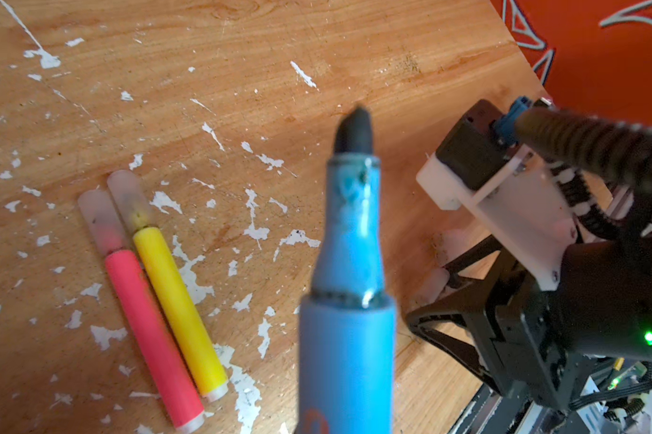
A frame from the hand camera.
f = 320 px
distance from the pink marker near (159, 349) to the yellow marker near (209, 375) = 2.9 cm
